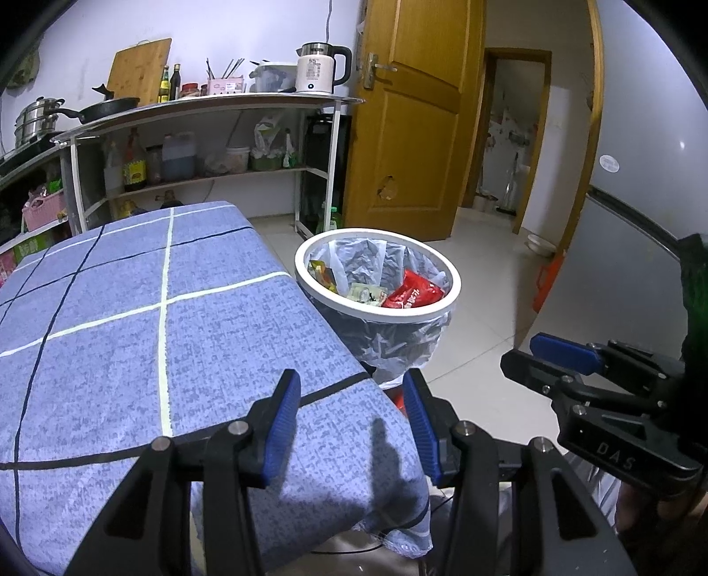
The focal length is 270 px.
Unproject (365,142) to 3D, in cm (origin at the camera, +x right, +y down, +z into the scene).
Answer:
(6.6, -70.4, 104.1)

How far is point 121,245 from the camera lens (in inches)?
12.75

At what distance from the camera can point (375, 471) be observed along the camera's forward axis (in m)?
0.132

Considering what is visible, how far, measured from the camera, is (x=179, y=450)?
0.214 feet

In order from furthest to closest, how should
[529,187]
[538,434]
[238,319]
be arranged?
[529,187], [538,434], [238,319]

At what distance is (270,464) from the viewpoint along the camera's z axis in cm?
6.7

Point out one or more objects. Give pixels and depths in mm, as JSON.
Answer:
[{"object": "table", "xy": [133, 319], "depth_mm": 201}, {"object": "red wrapper", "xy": [412, 293], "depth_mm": 410}, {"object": "crumpled pale packet", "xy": [367, 293], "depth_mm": 435}]

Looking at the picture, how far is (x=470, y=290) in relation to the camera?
117.5 centimetres

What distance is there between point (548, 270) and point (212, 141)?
5.486 feet

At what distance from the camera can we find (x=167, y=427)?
0.428 ft

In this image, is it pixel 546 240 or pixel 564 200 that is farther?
pixel 546 240

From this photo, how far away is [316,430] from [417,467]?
65 millimetres

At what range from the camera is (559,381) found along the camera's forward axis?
103 mm

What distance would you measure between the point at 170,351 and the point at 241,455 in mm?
162

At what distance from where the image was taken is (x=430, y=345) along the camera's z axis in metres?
0.360

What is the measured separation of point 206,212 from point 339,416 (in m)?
0.470

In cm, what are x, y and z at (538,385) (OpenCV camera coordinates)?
(10.0, 4.3, 11.5)

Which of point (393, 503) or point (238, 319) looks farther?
point (238, 319)
